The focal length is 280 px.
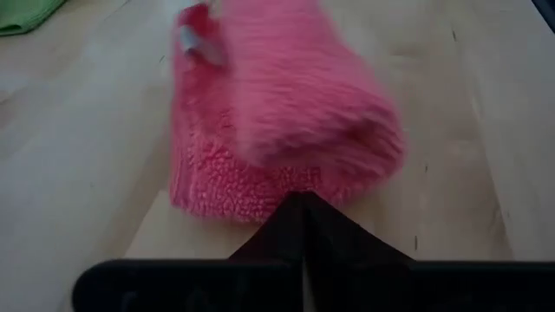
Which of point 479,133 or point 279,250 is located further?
point 479,133

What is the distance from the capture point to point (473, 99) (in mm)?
144

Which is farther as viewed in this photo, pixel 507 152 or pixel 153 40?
pixel 153 40

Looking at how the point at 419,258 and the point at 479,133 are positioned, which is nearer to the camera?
the point at 419,258

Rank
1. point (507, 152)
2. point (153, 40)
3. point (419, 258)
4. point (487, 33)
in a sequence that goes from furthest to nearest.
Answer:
point (153, 40)
point (487, 33)
point (507, 152)
point (419, 258)

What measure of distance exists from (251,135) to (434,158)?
0.273ft

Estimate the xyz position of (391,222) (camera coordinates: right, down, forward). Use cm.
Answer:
(4.3, 2.4, 10.7)

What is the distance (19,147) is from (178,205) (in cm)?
11.2

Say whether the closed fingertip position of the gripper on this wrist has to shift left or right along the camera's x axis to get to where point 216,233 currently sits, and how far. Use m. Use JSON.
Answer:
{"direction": "left", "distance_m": 0.035}

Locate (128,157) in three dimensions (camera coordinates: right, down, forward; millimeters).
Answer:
(-75, -1, 139)

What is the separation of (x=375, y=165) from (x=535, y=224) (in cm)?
6.2

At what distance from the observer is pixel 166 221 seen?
4.53 inches

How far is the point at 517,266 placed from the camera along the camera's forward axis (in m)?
0.04

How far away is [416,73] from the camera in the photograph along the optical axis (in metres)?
0.16

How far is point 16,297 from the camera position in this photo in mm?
101

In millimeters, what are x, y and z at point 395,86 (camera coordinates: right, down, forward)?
(64, -40, 156)

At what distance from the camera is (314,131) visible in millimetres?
93

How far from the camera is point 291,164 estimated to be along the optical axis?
102 mm

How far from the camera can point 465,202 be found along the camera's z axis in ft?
0.36

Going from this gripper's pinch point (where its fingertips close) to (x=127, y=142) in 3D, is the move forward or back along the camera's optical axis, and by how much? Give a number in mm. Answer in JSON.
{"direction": "forward", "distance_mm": 36}

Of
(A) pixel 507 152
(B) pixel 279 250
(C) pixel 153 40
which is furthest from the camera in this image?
(C) pixel 153 40

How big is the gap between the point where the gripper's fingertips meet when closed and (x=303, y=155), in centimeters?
2.2

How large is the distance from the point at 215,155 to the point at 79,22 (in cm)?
23.4

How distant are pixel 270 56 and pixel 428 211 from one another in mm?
86

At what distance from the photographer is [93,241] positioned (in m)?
0.11

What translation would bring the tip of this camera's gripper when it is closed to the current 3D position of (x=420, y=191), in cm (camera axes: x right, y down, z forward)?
(4.7, -0.5, 0.4)

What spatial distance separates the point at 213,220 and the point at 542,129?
15.3cm
